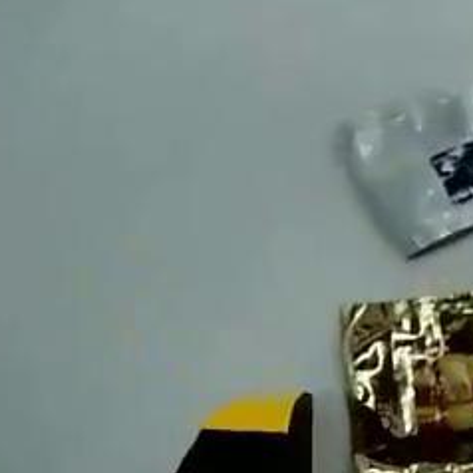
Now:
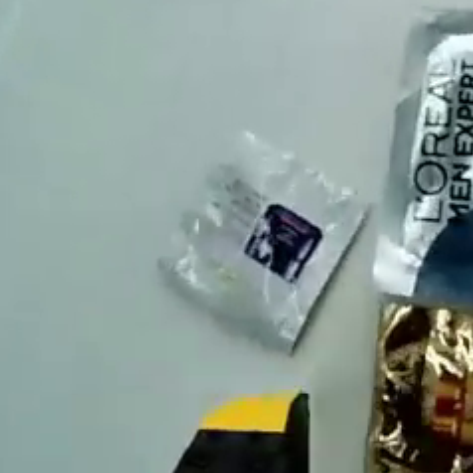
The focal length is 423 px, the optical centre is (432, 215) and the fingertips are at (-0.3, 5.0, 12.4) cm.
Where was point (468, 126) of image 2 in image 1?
out of view
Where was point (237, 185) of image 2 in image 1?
[453, 113]
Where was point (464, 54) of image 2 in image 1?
out of view
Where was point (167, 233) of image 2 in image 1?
[365, 107]
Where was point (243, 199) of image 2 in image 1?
[453, 125]
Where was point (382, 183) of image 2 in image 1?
out of view
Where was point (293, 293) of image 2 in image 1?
[449, 211]
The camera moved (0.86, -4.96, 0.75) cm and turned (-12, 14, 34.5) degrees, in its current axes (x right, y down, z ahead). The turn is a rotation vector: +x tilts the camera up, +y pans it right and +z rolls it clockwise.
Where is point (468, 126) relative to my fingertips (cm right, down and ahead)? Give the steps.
In image 1: out of view, so can't triangulate
Depth by eye ≈ 15.1 cm
Right of the camera = (x - centre x) * depth / focal length = (468 - 432) * 15.1 / 423 = 1.3 cm
Down from the camera = (y - centre y) * depth / focal length = (126 - 215) * 15.1 / 423 = -3.2 cm
Offset = (right, down, depth) - fingertips = (1.3, -3.2, 15.1) - (-0.3, 5.0, 12.4) = (1.6, -8.2, 2.7) cm
Is that point where the fingertips would close? no
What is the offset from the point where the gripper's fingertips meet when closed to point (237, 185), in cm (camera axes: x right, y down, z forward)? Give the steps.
In image 1: (453, 113)
Lens distortion: large, but it has little effect on this depth
With the camera's turn undone = (453, 113) rotated by (12, -14, -34.5) degrees = (255, 52)
Parallax in y = 52 - 185 = -133 px
Pixels from centre = 52 - 215 = -163 px
Depth = (focal length * move down - pixels from centre * move ahead) / parallax = (423 * (-4.96) - (-163) * 0.75) / (-133) = (-2098.08 - (-122.25)) / (-133) = -1975.83 / (-133) = 14.9 cm
Right of the camera ≈ -7.4 cm
Down from the camera ≈ -1.1 cm
Offset = (right, down, depth) - fingertips = (-7.4, -1.1, 14.9) - (-0.3, 5.0, 12.4) = (-7.1, -6.1, 2.5) cm
Is that point where the fingertips would close? no
